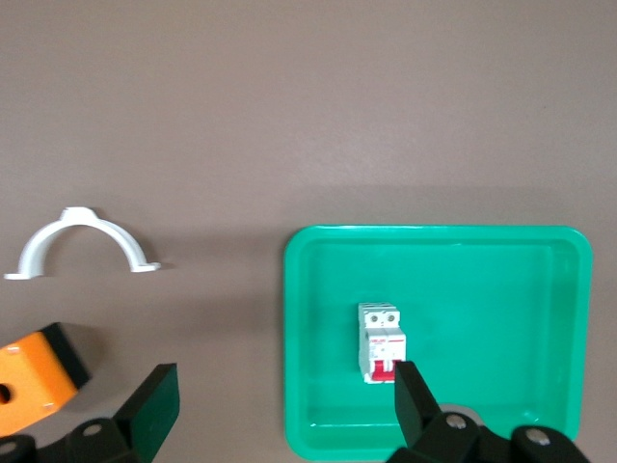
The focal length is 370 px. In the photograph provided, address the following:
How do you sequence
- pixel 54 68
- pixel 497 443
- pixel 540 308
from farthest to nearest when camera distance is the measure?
1. pixel 540 308
2. pixel 54 68
3. pixel 497 443

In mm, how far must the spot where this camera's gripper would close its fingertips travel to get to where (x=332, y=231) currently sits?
231

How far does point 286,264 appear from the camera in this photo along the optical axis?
15.20 inches

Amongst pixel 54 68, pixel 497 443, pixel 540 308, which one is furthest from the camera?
pixel 540 308

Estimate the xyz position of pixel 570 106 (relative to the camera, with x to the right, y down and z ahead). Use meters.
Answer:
(0.283, -0.138, 0.403)

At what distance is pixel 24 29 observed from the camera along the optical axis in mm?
375

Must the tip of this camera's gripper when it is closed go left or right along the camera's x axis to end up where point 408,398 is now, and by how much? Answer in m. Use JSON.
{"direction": "right", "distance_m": 0.044}

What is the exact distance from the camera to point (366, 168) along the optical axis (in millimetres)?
402

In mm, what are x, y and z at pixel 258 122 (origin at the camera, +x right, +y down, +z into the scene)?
(-55, -117, 393)

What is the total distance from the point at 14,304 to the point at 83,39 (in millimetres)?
293

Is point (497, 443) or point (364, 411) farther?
point (364, 411)

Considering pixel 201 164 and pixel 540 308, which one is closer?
pixel 201 164

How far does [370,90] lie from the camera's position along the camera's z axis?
39.4 centimetres

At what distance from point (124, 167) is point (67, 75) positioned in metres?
0.108

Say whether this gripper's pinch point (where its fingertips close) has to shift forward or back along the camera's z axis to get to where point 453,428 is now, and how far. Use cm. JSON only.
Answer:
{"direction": "back", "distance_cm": 6.3}

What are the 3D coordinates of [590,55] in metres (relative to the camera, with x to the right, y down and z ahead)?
(0.301, -0.191, 0.398)

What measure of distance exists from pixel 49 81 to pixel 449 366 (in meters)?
0.532

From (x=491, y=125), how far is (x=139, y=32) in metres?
0.383

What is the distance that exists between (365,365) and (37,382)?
317 millimetres

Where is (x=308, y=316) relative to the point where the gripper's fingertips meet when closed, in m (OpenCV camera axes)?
(0.008, 0.033, 0.251)

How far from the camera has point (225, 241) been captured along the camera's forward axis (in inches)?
15.97

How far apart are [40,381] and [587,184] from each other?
60.2 cm

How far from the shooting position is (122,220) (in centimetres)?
39.9

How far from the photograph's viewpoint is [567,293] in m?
0.406

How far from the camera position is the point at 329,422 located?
1.409 ft

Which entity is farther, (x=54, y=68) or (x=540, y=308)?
(x=540, y=308)

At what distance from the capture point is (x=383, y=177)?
0.404 metres
